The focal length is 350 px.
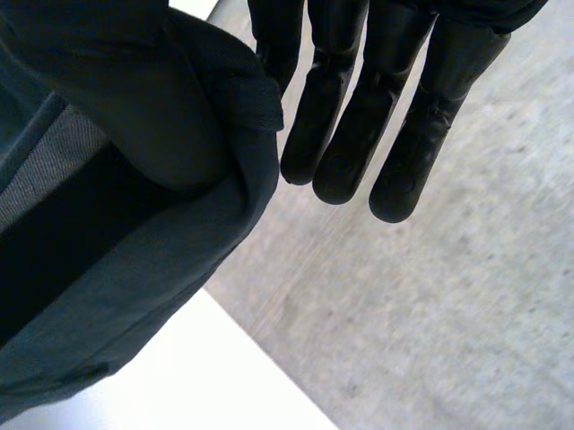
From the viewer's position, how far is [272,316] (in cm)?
71.4

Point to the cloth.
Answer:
(134, 178)

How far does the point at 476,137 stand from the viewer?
0.599 meters

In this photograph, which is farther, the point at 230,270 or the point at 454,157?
the point at 230,270

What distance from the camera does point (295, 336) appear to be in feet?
2.257

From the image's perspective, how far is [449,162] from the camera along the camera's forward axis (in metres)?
0.612

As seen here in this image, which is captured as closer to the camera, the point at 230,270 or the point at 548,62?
the point at 548,62

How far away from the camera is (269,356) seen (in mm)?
704

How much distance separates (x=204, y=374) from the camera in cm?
55.0

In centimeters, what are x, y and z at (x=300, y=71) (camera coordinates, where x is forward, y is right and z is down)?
(75.7, 3.7, -30.3)

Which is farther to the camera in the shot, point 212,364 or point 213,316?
point 213,316

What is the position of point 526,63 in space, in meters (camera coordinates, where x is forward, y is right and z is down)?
(0.580, 0.403, -0.247)

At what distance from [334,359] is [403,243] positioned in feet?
0.815

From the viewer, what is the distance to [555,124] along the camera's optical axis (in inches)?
21.79

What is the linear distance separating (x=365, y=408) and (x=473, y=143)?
1.635 ft

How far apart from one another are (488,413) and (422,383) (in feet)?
0.324

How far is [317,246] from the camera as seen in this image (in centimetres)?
69.4

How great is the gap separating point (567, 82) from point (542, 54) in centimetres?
6.2
